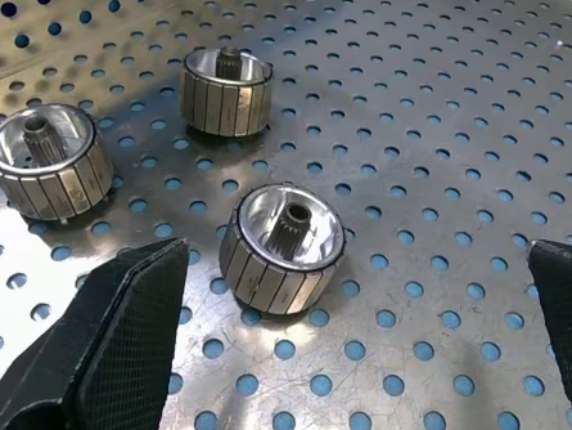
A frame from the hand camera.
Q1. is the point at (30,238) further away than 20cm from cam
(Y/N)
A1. N.

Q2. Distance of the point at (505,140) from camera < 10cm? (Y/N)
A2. N.

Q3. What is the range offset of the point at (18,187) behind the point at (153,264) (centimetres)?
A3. 7.4

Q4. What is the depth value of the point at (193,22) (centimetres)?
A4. 25.8

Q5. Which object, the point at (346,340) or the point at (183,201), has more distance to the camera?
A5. point at (183,201)

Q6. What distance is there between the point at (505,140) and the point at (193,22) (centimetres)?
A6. 16.2

